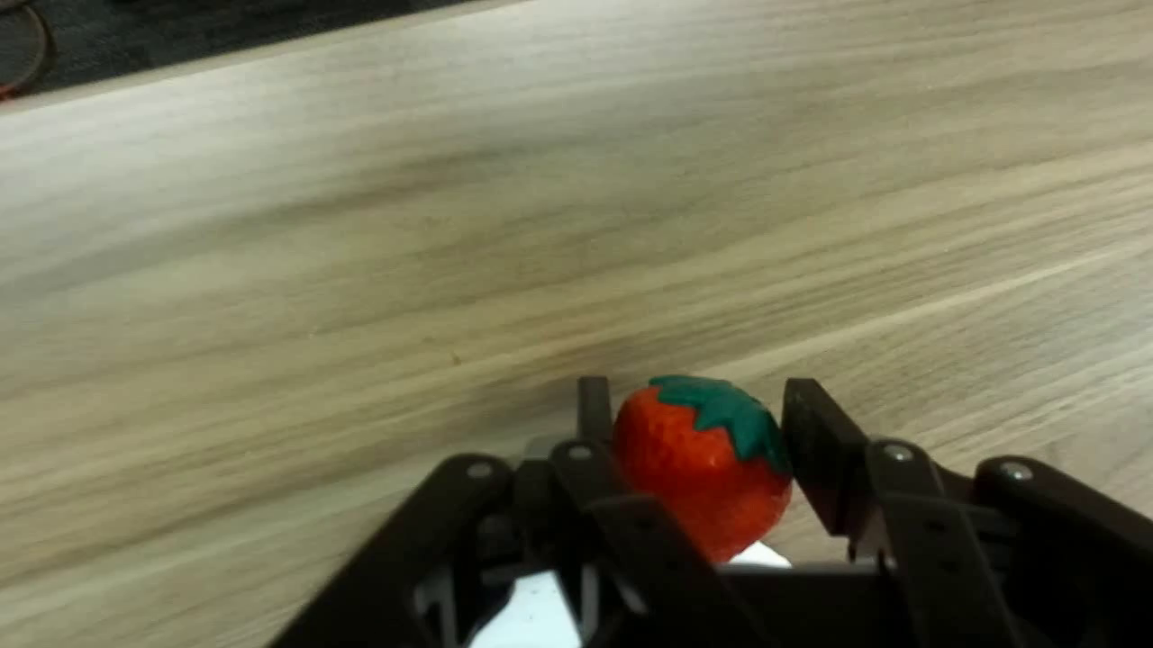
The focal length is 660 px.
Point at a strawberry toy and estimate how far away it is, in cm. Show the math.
Position in the image: (694, 468)
Edges: (641, 389), (776, 522)
Apparent span = √((776 - 641)² + (522 - 389)²) = 190 px
Actual span ≈ 4.4 cm
Depth = focal length · actual span / apparent span = 660 · 4.4 / 190 = 15.3 cm
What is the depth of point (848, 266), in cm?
22.3
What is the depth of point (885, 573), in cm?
9.4
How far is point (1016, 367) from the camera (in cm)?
25.7
